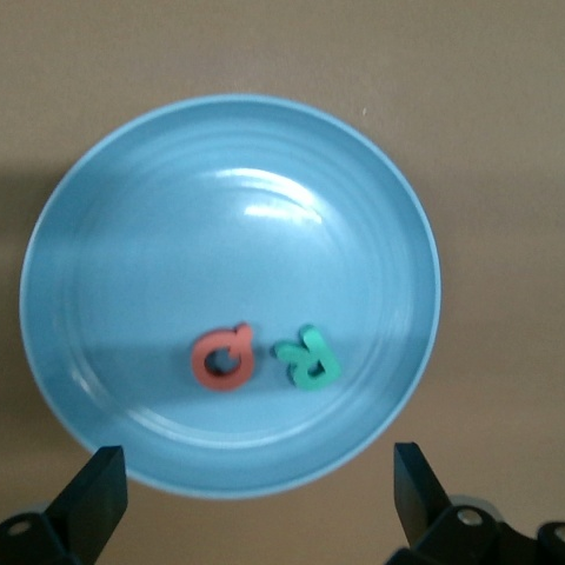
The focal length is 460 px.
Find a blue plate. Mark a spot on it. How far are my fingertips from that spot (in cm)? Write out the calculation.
Where the fingertips would meet: pixel (260, 449), depth ≈ 16.4 cm
Blue plate: pixel (124, 237), depth ≈ 21.3 cm
Forward = object depth − fingertip depth = 21.3 − 16.4 = 4.9 cm
Right of the fingertips ≈ -6.7 cm
Down from the fingertips ≈ -8.2 cm
Straight-line distance = √(forward² + right² + down²) = √(4.9² + (-6.7)² + (-8.2)²) = 11.7 cm
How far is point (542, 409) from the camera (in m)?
0.291
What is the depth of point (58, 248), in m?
0.198
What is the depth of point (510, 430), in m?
0.290
